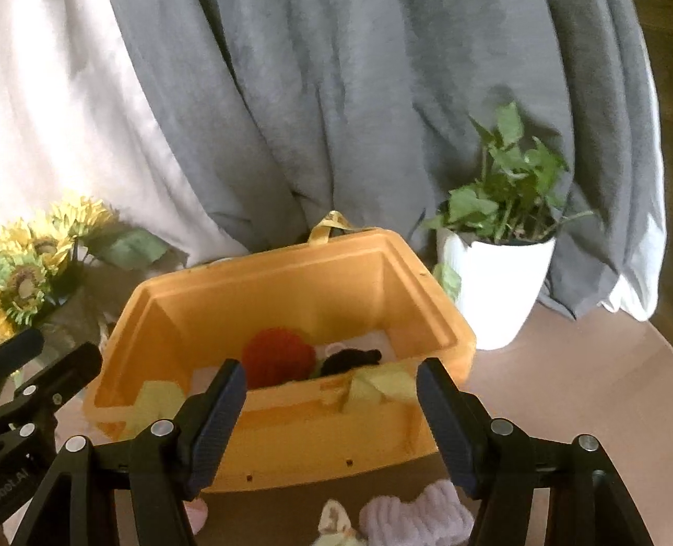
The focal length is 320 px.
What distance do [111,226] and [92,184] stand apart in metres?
0.065

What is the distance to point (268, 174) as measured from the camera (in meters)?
0.373

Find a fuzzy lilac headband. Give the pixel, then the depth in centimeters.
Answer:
[416, 524], 16.5 centimeters

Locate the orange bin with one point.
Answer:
(435, 331)

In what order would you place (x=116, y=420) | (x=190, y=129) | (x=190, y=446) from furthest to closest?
1. (x=190, y=129)
2. (x=116, y=420)
3. (x=190, y=446)

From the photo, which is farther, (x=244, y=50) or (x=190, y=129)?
(x=190, y=129)

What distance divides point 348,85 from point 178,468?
33.3 centimetres

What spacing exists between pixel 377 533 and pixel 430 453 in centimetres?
10.1

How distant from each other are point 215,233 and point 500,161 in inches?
15.52

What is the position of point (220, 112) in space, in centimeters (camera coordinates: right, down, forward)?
(-12.6, -17.6, 30.4)

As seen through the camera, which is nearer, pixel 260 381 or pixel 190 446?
pixel 190 446

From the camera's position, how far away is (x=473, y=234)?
0.280m

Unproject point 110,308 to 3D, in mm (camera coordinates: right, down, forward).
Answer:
(-346, 53, 405)

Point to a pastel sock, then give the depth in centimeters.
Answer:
(337, 541), 16.9 centimeters

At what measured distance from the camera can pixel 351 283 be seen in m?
0.348

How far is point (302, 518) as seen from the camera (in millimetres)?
218

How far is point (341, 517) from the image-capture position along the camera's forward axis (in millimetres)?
180

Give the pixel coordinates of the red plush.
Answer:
[275,354]

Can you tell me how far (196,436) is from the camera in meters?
0.070

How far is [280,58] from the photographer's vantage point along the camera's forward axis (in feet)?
0.974

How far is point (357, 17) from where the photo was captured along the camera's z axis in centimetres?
24.2
